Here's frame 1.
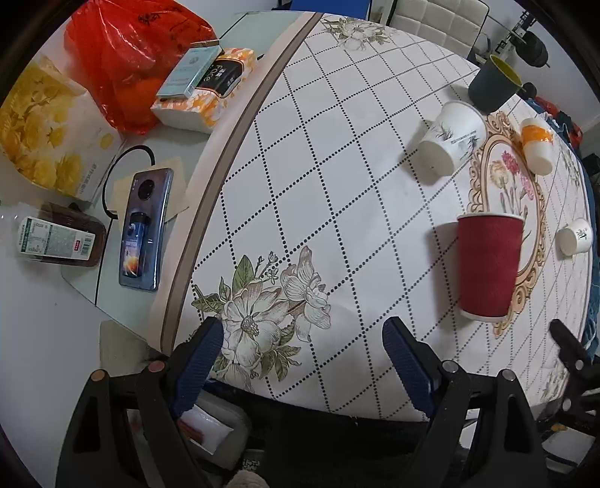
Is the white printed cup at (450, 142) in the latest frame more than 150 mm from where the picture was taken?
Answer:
Yep
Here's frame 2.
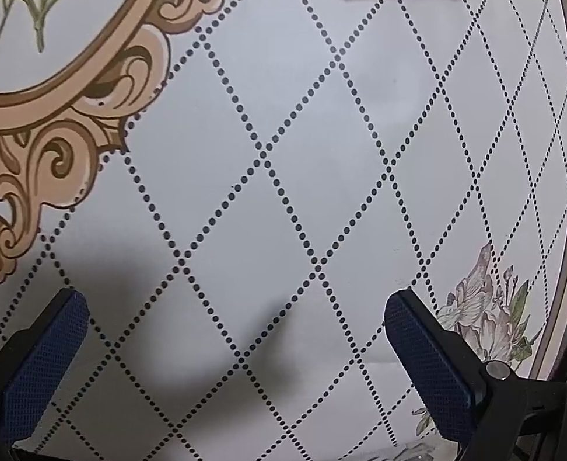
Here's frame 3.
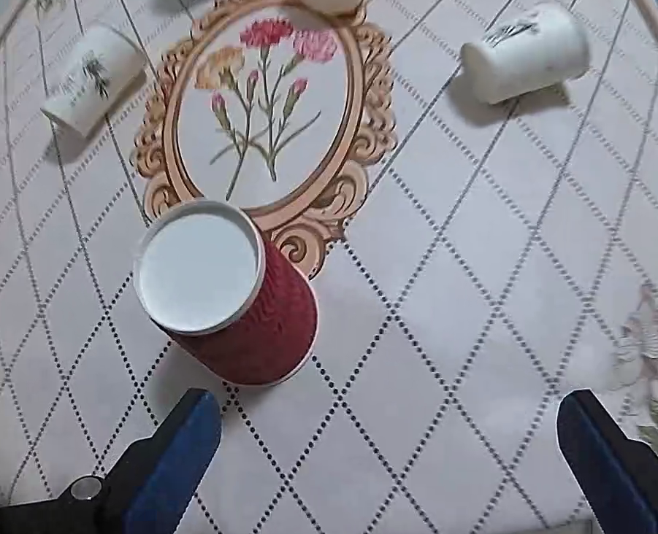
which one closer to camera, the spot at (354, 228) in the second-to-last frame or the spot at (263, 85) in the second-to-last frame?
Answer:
The spot at (263, 85) in the second-to-last frame
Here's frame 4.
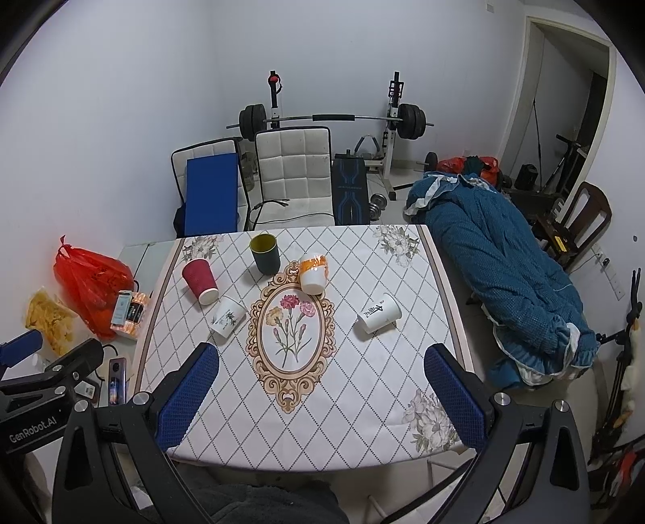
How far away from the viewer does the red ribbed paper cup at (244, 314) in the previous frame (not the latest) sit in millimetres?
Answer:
188 mm
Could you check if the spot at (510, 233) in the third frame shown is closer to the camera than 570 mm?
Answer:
Yep
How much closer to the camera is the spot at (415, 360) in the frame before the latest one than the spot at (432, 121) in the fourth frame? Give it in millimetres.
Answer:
1721 mm
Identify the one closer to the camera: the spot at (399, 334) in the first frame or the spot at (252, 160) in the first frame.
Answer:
The spot at (399, 334) in the first frame
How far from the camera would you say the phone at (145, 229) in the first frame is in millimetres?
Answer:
243 mm
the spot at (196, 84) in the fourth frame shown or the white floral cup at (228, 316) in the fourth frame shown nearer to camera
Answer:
The white floral cup at (228, 316) in the fourth frame shown
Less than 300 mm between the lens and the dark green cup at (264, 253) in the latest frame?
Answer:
Nope
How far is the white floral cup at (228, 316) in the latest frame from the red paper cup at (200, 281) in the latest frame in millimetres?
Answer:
140 mm
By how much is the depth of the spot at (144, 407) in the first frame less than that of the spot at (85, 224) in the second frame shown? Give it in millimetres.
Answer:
108 mm
